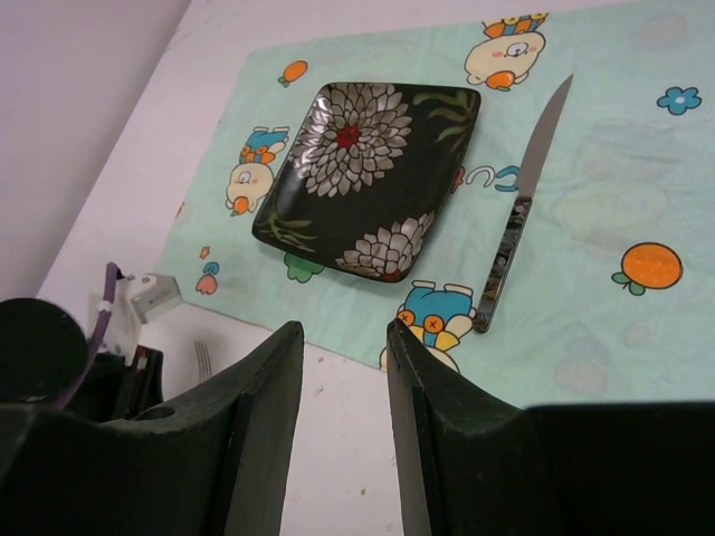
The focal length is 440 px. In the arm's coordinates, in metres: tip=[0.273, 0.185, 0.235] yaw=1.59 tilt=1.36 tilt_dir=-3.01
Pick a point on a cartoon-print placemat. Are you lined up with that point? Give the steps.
Cartoon-print placemat: at (607, 307)
Spot straight below the gripper: (489, 410)
Gap right in the image ≈ 0.090 m
Gap up in the image ≈ 0.060 m
Image right, in the arm's axes = (cos(yaw), sin(yaw)) = (cos(1.59), sin(1.59)) = (-0.019, 1.000)
Image up, in the arm's axes = (-sin(yaw), cos(yaw)) = (-1.000, -0.019)
Move = gap right * image right + gap up * image up = 0.090 * (-0.019, 1.000) + 0.060 * (-1.000, -0.019) = (-0.062, 0.089) m
New position = tip + move = (0.273, 0.185) + (-0.062, 0.089) = (0.211, 0.274) m
Length of the move = sqrt((-0.062)^2 + 0.089^2) = 0.108 m
Lined up (within 0.02 m)? 0.108 >= 0.02, so no
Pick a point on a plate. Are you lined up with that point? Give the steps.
Plate: at (353, 201)
Spot straight below the gripper: (489, 410)
Gap right in the image ≈ -0.099 m
Gap up in the image ≈ 0.202 m
Image right, in the arm's axes = (cos(yaw), sin(yaw)) = (cos(1.59), sin(1.59)) = (-0.019, 1.000)
Image up, in the arm's axes = (-sin(yaw), cos(yaw)) = (-1.000, -0.019)
Move = gap right * image right + gap up * image up = -0.099 * (-0.019, 1.000) + 0.202 * (-1.000, -0.019) = (-0.200, -0.103) m
New position = tip + move = (0.273, 0.185) + (-0.200, -0.103) = (0.073, 0.082) m
Length of the move = sqrt((-0.200)^2 + (-0.103)^2) = 0.225 m
Lined up (within 0.02 m)? 0.225 >= 0.02, so no
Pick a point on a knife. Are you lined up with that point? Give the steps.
Knife: at (540, 142)
Spot straight below the gripper: (489, 410)
Gap right in the image ≈ 0.074 m
Gap up in the image ≈ 0.209 m
Image right, in the arm's axes = (cos(yaw), sin(yaw)) = (cos(1.59), sin(1.59)) = (-0.019, 1.000)
Image up, in the arm's axes = (-sin(yaw), cos(yaw)) = (-1.000, -0.019)
Move = gap right * image right + gap up * image up = 0.074 * (-0.019, 1.000) + 0.209 * (-1.000, -0.019) = (-0.210, 0.070) m
New position = tip + move = (0.273, 0.185) + (-0.210, 0.070) = (0.063, 0.255) m
Length of the move = sqrt((-0.210)^2 + 0.070^2) = 0.221 m
Lined up (within 0.02 m)? 0.221 >= 0.02, so no
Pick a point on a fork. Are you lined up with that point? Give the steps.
Fork: at (199, 346)
Spot straight below the gripper: (489, 410)
Gap right in the image ≈ -0.294 m
Gap up in the image ≈ 0.090 m
Image right, in the arm's axes = (cos(yaw), sin(yaw)) = (cos(1.59), sin(1.59)) = (-0.019, 1.000)
Image up, in the arm's axes = (-sin(yaw), cos(yaw)) = (-1.000, -0.019)
Move = gap right * image right + gap up * image up = -0.294 * (-0.019, 1.000) + 0.090 * (-1.000, -0.019) = (-0.084, -0.296) m
New position = tip + move = (0.273, 0.185) + (-0.084, -0.296) = (0.189, -0.111) m
Length of the move = sqrt((-0.084)^2 + (-0.296)^2) = 0.308 m
Lined up (within 0.02 m)? 0.308 >= 0.02, so no
